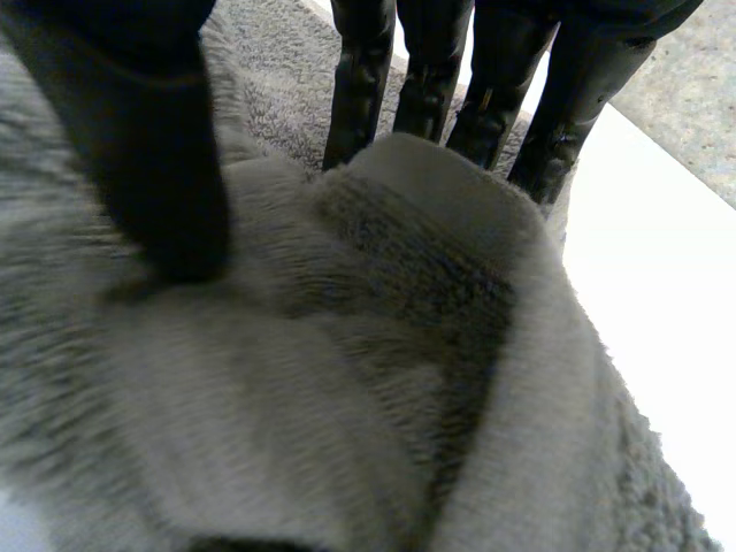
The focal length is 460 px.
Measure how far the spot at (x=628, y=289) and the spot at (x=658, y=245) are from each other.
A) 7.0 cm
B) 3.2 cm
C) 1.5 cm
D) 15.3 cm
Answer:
A
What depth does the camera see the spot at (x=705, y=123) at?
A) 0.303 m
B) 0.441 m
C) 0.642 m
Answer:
B
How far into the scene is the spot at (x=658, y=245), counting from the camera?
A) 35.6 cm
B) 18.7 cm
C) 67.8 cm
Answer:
A
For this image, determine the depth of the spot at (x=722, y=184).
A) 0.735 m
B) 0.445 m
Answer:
B
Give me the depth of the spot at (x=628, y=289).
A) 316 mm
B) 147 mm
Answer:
A
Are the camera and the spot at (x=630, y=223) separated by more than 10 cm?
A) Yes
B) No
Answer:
A
